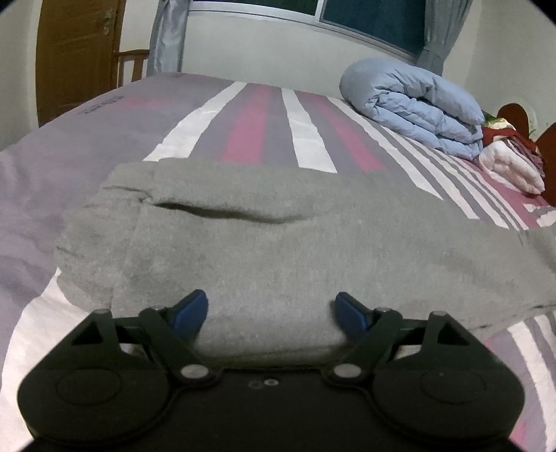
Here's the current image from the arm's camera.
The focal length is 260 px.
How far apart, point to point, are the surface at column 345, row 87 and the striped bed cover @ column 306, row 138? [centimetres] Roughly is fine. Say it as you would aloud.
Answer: Seventy-eight centimetres
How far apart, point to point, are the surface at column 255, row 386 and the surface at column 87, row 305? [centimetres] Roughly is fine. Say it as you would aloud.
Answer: Thirteen centimetres
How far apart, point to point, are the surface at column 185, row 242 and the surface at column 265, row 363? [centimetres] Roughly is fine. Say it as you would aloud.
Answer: Nine centimetres
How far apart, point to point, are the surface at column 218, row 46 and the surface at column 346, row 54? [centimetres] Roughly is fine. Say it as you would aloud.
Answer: Eighty centimetres
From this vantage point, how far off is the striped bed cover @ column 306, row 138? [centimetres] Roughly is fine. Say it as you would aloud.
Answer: Forty-three centimetres
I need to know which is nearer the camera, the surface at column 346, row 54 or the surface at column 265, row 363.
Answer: The surface at column 265, row 363
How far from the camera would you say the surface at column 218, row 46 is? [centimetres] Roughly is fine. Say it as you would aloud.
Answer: One hundred twenty-three centimetres
